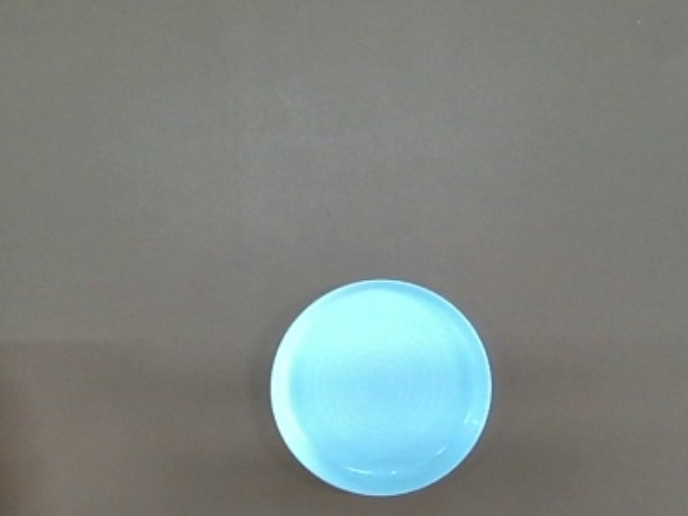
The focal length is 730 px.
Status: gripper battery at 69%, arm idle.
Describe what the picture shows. A round, shiny light blue plate sits on a plain grayish-brown surface.
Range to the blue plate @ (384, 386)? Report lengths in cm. The distance between the camera and the blue plate @ (384, 386) comes out to 60.7 cm.
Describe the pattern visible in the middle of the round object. faint concentric rings
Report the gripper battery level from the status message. 69%
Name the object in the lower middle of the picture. a plate
